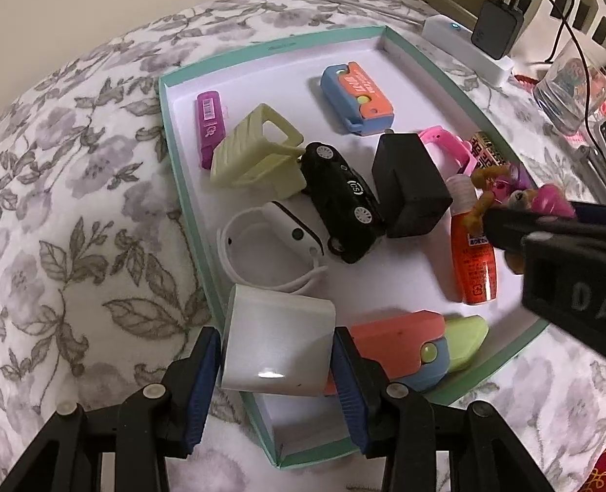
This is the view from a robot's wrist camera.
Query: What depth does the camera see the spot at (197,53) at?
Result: 10.3 in
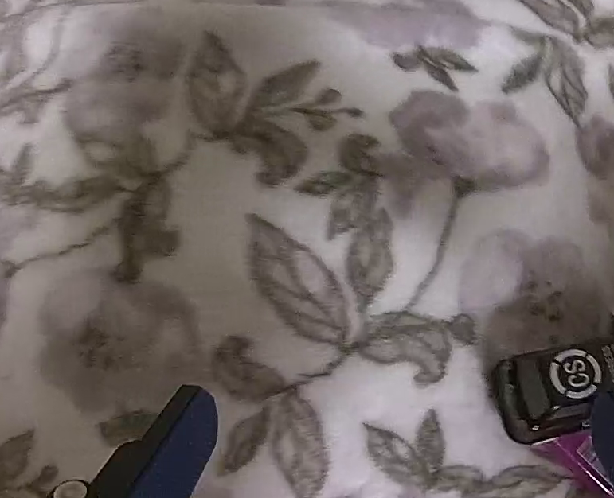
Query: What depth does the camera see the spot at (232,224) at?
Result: 7.4 in
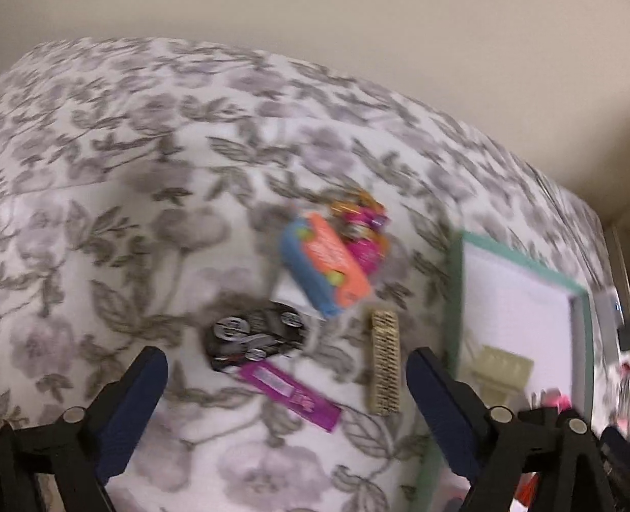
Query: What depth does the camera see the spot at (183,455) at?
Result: 6.7 in
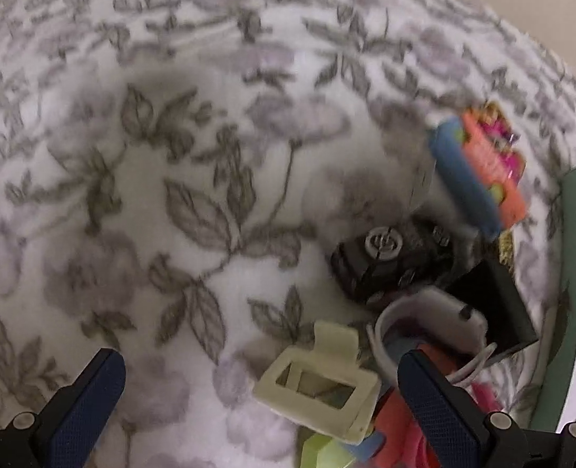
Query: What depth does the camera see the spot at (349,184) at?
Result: 7.6 in
